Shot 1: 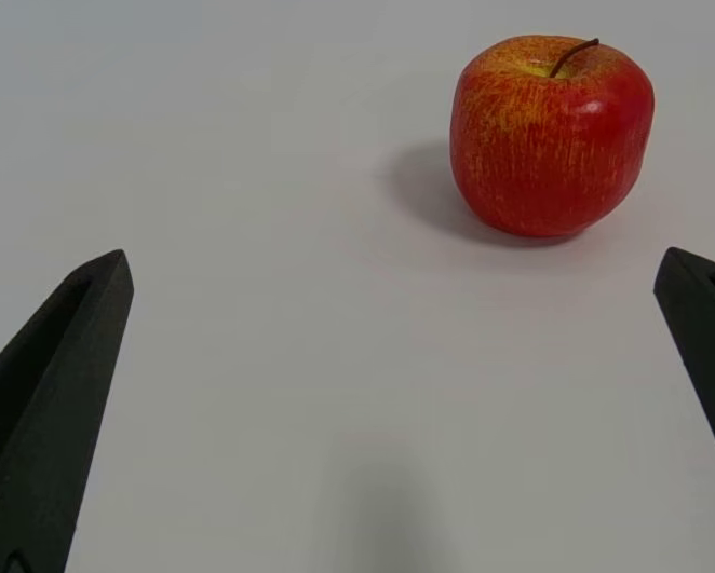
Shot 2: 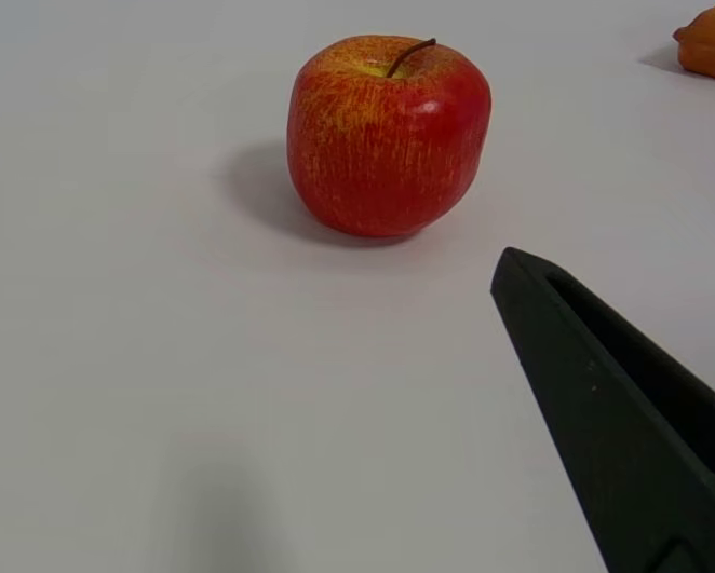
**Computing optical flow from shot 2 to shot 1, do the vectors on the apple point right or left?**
Right

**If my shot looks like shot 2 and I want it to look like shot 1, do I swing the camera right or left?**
Left

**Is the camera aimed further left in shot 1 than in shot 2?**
Yes

